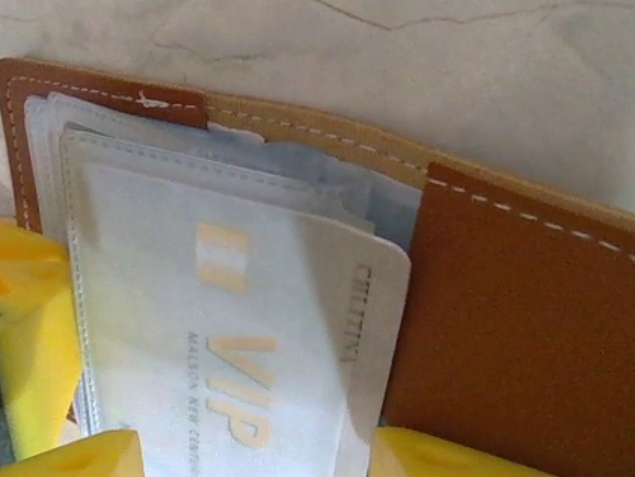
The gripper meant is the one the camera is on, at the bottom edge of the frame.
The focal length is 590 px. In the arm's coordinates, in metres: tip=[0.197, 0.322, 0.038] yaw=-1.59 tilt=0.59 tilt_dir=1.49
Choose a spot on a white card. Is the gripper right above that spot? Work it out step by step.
White card: at (222, 370)
Spot straight below the gripper: (295, 412)
Error right in the image ≈ -0.015 m
Error up in the image ≈ 0.004 m
Image right, in the arm's axes = (cos(yaw), sin(yaw)) = (cos(-1.59), sin(-1.59)) = (-0.019, -1.000)
Image up, in the arm's axes = (-sin(yaw), cos(yaw)) = (1.000, -0.019)
Move = error right × image right + error up × image up = -0.015 × (-0.019, -1.000) + 0.004 × (1.000, -0.019) = (0.004, 0.015) m
Target = tip + move = (0.197, 0.322) + (0.004, 0.015) = (0.201, 0.337) m
Length of the move = √(0.004² + 0.015²) = 0.016 m
Lined up (within 0.02 m)? 0.016 < 0.02, so yes
